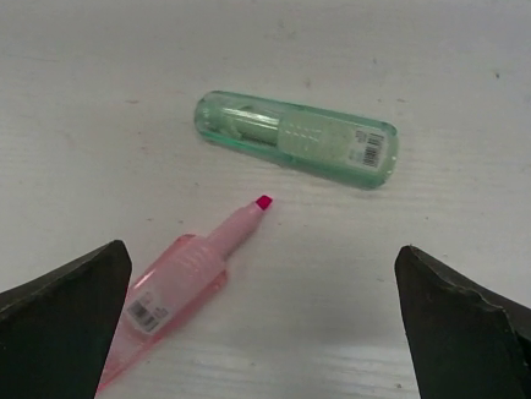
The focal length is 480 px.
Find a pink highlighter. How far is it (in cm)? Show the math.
Pixel: (174, 293)
Endpoints: (153, 261), (199, 309)
Size in the image = sqrt((199 - 153)**2 + (309 - 261)**2) = 66 px
Actual size ~ 2.7 cm
Depth = focal length * actual size / size in the image = 480 * 2.7 / 66 = 19.6 cm
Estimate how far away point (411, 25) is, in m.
0.209
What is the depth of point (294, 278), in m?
0.206
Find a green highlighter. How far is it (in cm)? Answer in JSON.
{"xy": [294, 140], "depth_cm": 19.7}
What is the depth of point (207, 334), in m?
0.206
